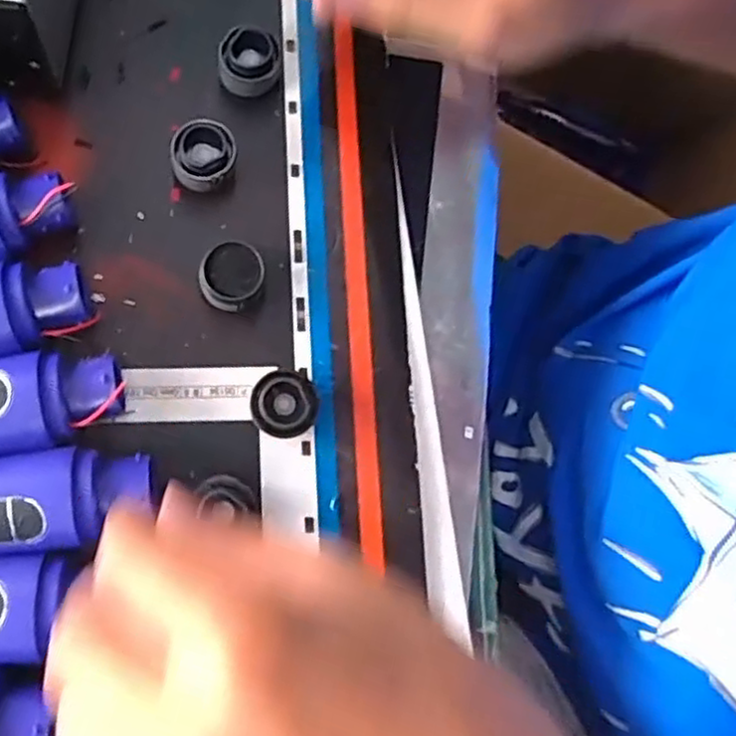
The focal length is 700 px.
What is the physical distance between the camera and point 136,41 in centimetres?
31.5

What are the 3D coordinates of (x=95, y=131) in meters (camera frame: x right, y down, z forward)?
(-0.133, -0.116, 0.312)

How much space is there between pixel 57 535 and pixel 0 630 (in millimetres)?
38

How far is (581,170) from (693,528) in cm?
58.3

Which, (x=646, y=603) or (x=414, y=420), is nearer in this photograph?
(x=414, y=420)

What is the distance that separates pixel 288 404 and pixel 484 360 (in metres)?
0.10

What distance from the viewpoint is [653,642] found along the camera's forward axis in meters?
0.37

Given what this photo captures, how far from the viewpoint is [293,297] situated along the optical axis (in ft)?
1.07

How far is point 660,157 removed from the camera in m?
1.18

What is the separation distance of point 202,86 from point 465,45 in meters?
0.13

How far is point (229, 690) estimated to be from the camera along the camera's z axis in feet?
0.53

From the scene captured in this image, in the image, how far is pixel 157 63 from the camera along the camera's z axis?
0.32m

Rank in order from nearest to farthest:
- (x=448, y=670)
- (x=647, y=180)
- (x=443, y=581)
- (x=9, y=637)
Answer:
(x=448, y=670), (x=9, y=637), (x=443, y=581), (x=647, y=180)

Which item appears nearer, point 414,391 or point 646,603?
point 414,391

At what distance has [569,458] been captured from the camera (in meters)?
0.40

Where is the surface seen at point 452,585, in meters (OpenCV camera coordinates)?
(0.030, 0.087, 0.312)

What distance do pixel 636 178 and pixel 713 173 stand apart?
10.5cm

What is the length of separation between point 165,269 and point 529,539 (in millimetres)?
252

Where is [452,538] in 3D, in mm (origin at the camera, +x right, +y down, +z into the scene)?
(31, 70, 318)

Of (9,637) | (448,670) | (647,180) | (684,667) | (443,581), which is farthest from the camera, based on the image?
(647,180)

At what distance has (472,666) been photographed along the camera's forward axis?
193mm

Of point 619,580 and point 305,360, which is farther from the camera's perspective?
point 619,580

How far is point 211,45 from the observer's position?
0.33 m
